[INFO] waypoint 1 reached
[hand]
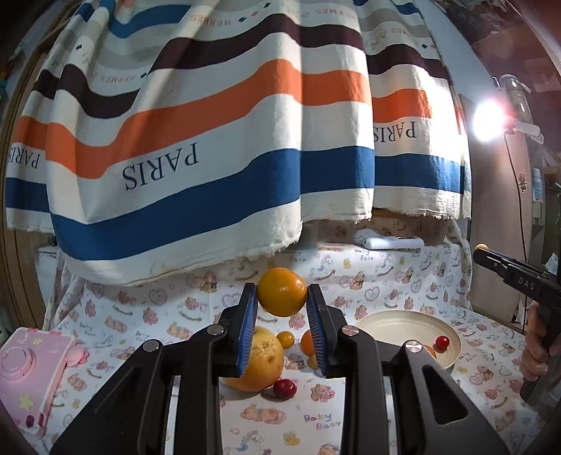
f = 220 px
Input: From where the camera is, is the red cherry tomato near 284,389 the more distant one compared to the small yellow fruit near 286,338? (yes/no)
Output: No
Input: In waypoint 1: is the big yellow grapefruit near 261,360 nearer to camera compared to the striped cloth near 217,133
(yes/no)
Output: Yes
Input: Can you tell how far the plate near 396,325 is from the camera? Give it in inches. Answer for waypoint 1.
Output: Close to 13.4 inches.
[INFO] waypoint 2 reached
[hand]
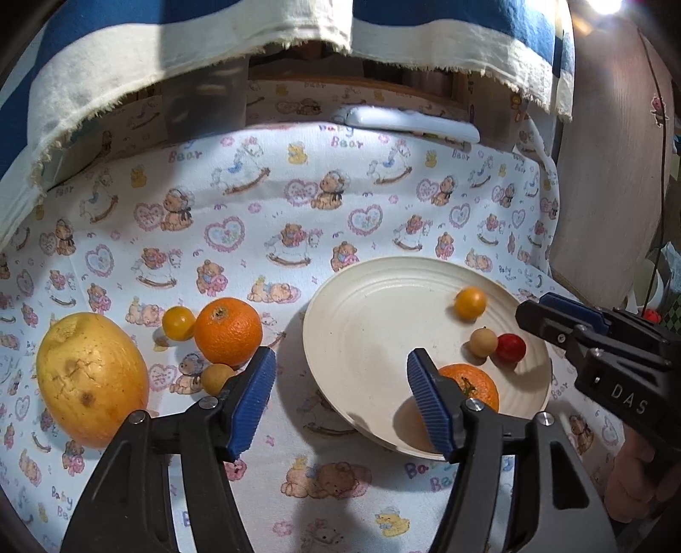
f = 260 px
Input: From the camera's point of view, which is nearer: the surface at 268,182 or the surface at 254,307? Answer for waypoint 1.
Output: The nearer one is the surface at 254,307.
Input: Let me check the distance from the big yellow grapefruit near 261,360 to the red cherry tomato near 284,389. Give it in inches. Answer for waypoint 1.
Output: ~2.0 inches
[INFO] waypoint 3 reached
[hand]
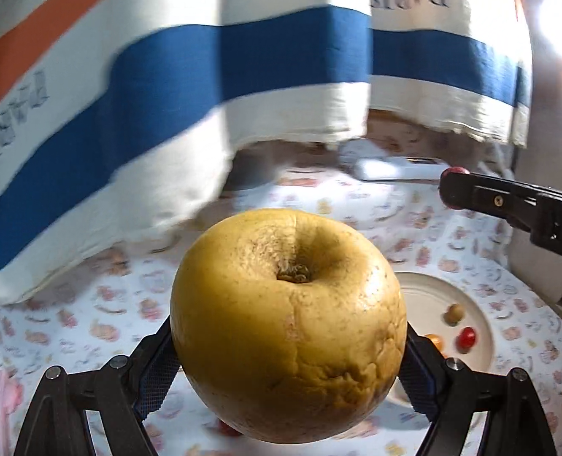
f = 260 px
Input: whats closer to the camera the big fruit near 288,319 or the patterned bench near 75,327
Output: Pretty sure it's the big fruit.
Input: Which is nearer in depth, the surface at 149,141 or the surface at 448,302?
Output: The surface at 149,141 is closest.
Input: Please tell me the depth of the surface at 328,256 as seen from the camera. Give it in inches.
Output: The camera is 3.1 inches from the surface at 328,256.
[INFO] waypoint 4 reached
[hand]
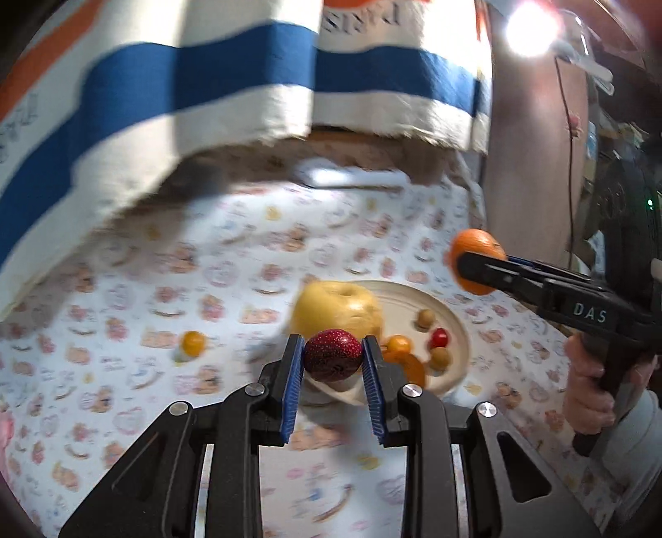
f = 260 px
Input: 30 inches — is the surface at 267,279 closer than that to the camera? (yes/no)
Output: Yes
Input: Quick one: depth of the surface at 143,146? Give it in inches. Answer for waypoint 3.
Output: It's 4.8 inches away.
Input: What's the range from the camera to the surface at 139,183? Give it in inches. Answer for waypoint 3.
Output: The camera is 5.1 inches from the surface at 139,183.
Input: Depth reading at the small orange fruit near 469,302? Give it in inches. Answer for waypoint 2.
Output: I'd say 8.3 inches.
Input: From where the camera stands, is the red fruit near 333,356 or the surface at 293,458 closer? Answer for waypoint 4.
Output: It looks like the red fruit near 333,356 is nearer.
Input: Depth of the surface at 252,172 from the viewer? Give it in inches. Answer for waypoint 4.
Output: Somewhere near 13.0 inches.
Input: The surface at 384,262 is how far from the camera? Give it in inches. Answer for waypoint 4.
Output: Approximately 15.4 inches.
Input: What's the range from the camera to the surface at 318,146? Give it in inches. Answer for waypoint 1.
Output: The camera is 12.1 inches from the surface at 318,146.
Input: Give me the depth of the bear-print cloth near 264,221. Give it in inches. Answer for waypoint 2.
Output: Around 8.4 inches.
